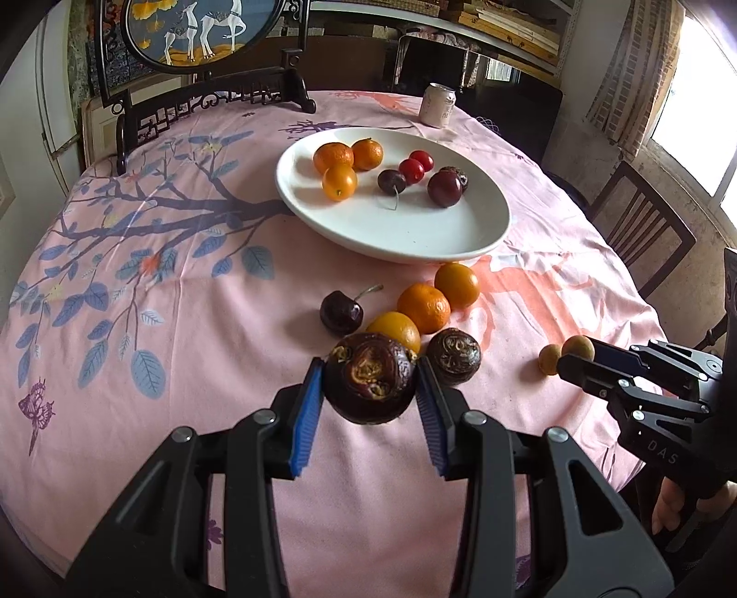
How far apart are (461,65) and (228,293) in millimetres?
2856

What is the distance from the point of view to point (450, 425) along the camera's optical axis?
0.236ft

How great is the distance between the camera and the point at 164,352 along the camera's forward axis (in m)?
0.162

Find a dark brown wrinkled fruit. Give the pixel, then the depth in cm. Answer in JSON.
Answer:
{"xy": [371, 386], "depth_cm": 10.4}

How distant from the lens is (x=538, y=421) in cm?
17.2

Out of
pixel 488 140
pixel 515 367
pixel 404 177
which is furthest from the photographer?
pixel 488 140

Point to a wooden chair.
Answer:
(645,229)

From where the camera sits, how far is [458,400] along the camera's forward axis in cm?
8.4

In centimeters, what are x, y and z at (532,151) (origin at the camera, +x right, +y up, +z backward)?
(93.2, 80.0, -127.2)

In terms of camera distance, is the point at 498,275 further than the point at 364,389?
Yes

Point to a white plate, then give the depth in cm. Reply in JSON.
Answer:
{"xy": [392, 229], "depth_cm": 26.4}

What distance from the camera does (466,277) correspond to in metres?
0.209

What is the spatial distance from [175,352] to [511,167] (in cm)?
54.7

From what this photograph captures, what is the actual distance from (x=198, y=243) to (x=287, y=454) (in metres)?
0.231

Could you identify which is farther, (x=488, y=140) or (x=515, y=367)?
(x=488, y=140)

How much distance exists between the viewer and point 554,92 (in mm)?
988

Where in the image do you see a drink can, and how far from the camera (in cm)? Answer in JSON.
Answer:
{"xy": [438, 105], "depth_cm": 46.2}

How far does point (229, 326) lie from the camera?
0.185 metres

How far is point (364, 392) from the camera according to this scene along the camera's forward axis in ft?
0.337

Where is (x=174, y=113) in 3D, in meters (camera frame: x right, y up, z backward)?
(-0.360, 0.331, -0.353)

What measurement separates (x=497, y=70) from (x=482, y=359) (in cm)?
291.3

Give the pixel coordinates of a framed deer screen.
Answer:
[202,32]

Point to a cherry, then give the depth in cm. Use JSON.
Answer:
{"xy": [341, 313], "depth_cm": 18.4}
